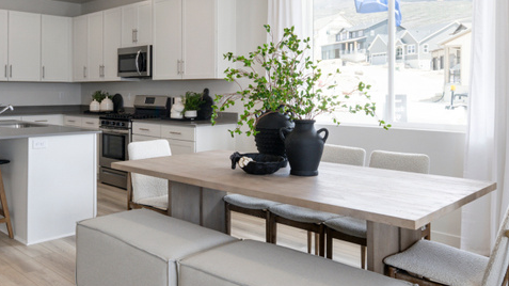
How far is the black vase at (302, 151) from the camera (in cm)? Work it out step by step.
Edges: (305, 119), (305, 176)
Physical span ≈ 29.0 cm
Apparent span = 176 − 119 = 57 px
Focal length ≈ 490 px
Distance = focal length × physical span / apparent span = 490 × 29.0 / 57 = 249.3 cm
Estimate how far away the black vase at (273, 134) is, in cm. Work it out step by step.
Edges: (274, 111), (274, 155)
Physical span ≈ 23.7 cm
Apparent span = 155 − 111 = 44 px
Distance = focal length × physical span / apparent span = 490 × 23.7 / 44 = 263.9 cm
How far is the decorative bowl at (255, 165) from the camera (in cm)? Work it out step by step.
Edges: (230, 161), (287, 165)
Physical span ≈ 29.5 cm
Apparent span = √((287 − 230)² + (165 − 161)²) = 57 px
Distance = focal length × physical span / apparent span = 490 × 29.5 / 57 = 253.6 cm
